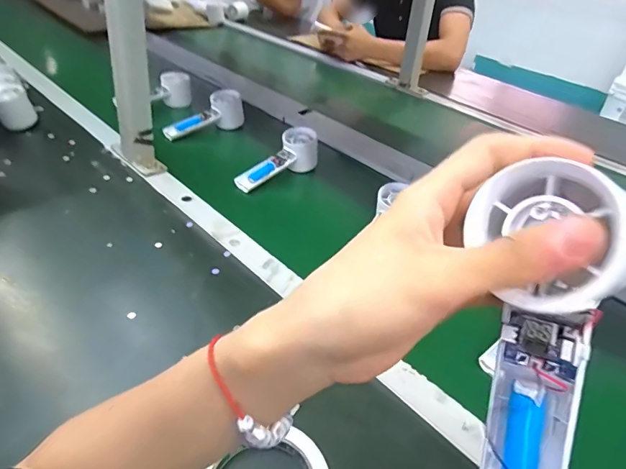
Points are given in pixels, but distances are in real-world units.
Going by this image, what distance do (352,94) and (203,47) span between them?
63.1 centimetres

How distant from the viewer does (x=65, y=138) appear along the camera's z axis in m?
0.72

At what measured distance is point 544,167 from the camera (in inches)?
6.59

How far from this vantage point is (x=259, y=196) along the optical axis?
0.76 m

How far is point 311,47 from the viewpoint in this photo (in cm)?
126.6

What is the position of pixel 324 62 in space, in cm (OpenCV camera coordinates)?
(3.3, -50.4, 125.5)

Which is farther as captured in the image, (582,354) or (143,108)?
(143,108)

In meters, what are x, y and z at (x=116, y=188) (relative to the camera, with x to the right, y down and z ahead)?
(-0.283, -0.066, 0.619)

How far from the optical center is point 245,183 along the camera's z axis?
66.7 centimetres

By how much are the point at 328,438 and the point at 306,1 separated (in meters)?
1.70

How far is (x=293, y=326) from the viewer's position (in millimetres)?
169

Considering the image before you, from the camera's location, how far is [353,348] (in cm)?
16.7

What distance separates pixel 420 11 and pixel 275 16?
0.92 m

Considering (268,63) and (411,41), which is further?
(268,63)

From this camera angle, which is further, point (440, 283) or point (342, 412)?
point (342, 412)

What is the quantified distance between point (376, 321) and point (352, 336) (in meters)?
0.01

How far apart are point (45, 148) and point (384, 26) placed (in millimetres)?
1129

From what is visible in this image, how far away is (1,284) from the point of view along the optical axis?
0.47 m

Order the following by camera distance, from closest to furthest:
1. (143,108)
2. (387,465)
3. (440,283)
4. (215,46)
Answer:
(440,283) < (387,465) < (143,108) < (215,46)

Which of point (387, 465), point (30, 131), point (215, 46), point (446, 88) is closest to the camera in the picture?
point (387, 465)

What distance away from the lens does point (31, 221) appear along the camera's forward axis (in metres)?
0.54

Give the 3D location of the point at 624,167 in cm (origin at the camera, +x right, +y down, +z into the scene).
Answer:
(60.2, -12.9, 83.0)

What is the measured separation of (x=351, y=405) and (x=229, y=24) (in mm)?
1427
